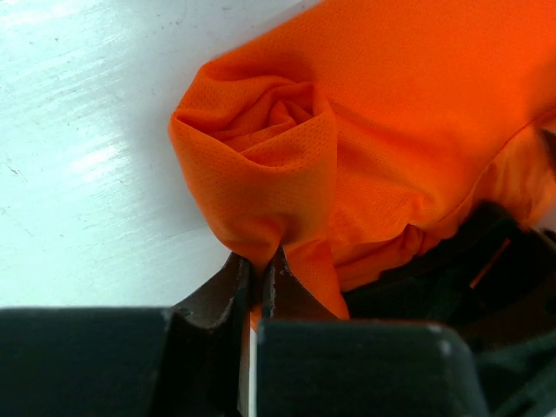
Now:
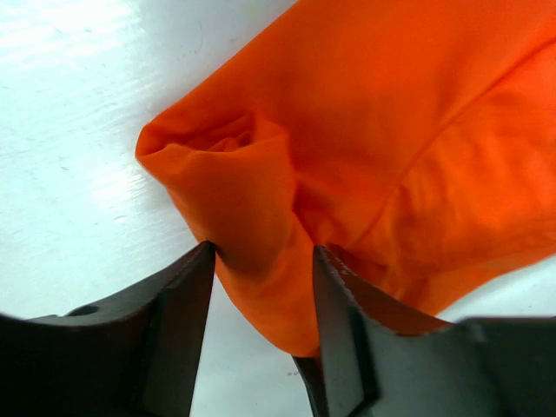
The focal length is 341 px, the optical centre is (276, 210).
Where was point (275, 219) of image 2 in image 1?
moved
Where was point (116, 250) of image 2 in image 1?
[89, 263]
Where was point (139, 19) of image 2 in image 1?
out of view
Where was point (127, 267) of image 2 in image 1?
[103, 281]
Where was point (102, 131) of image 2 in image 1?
[61, 125]
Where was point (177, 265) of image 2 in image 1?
on the gripper
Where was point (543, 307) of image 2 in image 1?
hidden
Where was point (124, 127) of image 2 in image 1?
[90, 120]
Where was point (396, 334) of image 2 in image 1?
on the gripper
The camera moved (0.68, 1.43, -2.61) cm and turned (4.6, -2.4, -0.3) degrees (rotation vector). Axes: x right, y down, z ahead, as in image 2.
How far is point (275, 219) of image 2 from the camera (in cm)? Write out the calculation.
Same point in image 1: it moved, so can't triangulate
Depth by eye ≈ 15.4 cm
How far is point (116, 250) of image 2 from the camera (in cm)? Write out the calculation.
Same point in image 1: (89, 263)
Lens distortion: small
Without the rotation = (89, 263) rotated by (-4.6, 2.4, 0.3) degrees = (104, 289)
Parallax in y = 289 − 250 = 39 px
Pixels from centre = 289 − 210 = 79 px
Depth = (focal length × move down − pixels from centre × move ahead) ÷ parallax = (341 × 1.43 − 79 × (-2.61)) ÷ 39 = (487.63 − (-206.19)) ÷ 39 = 693.82 ÷ 39 = 17.8 cm
